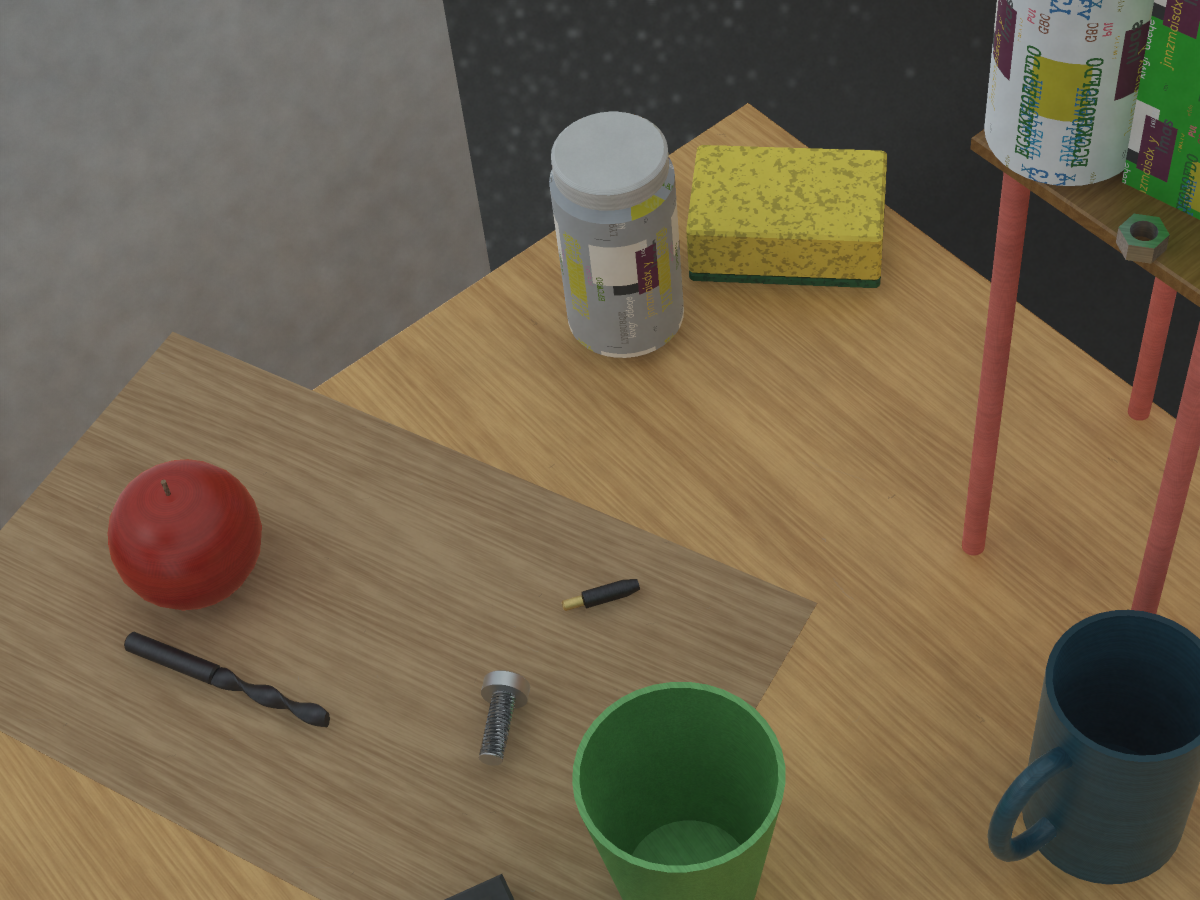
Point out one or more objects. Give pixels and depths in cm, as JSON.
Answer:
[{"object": "nut", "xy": [1146, 230], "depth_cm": 76.3}, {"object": "plug", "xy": [602, 594], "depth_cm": 102.1}]

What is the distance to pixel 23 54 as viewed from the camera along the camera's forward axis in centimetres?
131.0

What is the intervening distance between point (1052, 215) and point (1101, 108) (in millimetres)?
1278

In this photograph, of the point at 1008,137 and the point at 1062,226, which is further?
the point at 1062,226

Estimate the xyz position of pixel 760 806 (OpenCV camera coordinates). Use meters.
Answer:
(0.070, 0.155, 0.894)

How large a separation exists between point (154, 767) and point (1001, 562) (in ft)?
1.403

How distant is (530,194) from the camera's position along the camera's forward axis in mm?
2064

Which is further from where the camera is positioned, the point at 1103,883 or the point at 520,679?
the point at 520,679

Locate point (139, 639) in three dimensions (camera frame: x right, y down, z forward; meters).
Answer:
(-0.229, 0.094, 1.023)

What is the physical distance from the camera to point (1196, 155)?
74.7 cm

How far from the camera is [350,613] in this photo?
1035 mm

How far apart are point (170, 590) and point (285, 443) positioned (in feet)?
0.431

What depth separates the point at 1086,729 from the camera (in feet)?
3.101

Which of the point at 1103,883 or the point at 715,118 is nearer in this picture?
the point at 1103,883

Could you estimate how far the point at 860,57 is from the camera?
2.147 m

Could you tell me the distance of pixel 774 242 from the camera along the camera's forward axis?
1.118 metres

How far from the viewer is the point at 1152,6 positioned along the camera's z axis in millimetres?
715

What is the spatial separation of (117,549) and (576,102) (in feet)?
4.017
